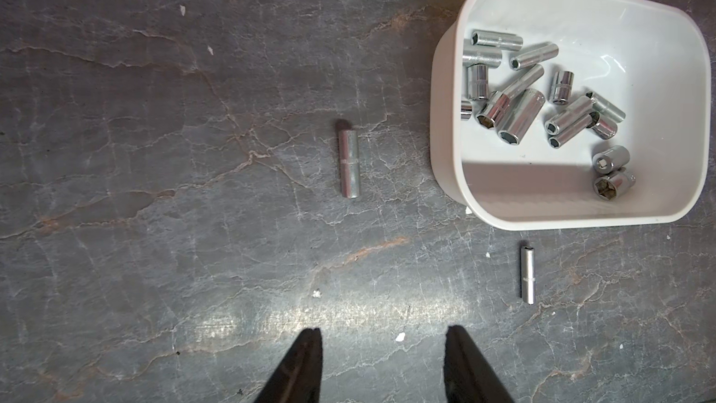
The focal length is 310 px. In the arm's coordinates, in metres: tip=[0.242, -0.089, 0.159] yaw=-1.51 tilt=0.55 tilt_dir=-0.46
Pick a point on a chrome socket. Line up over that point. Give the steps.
Chrome socket: at (611, 160)
Where the gripper would land: (325, 236)
Gap right in the picture ≈ 0.273 m
Gap up in the picture ≈ 0.056 m
Picture right, in the arm's axes = (cos(yaw), sin(yaw)) = (cos(-1.51), sin(-1.51)) = (0.061, -0.998)
Picture up, in the arm's axes = (-sin(yaw), cos(yaw)) = (0.998, 0.061)
Move = gap right × picture right + gap up × picture up = 0.273 × (0.061, -0.998) + 0.056 × (0.998, 0.061) = (0.073, -0.269) m
New position = tip + move = (0.242, -0.089) + (0.073, -0.269) = (0.315, -0.358) m
Length of the move = √(0.073² + (-0.269)²) = 0.279 m
Lined up before moving (within 0.02 m)? 0.279 ≥ 0.02, so no
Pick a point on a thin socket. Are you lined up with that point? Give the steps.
Thin socket: at (540, 52)
Where the gripper would land: (325, 236)
Gap right in the picture ≈ 0.193 m
Gap up in the picture ≈ 0.148 m
Picture right, in the arm's axes = (cos(yaw), sin(yaw)) = (cos(-1.51), sin(-1.51)) = (0.061, -0.998)
Picture up, in the arm's axes = (-sin(yaw), cos(yaw)) = (0.998, 0.061)
Move = gap right × picture right + gap up × picture up = 0.193 × (0.061, -0.998) + 0.148 × (0.998, 0.061) = (0.159, -0.184) m
New position = tip + move = (0.242, -0.089) + (0.159, -0.184) = (0.401, -0.273) m
Length of the move = √(0.159² + (-0.184)²) = 0.243 m
Lined up (within 0.02 m)? 0.243 ≥ 0.02, so no
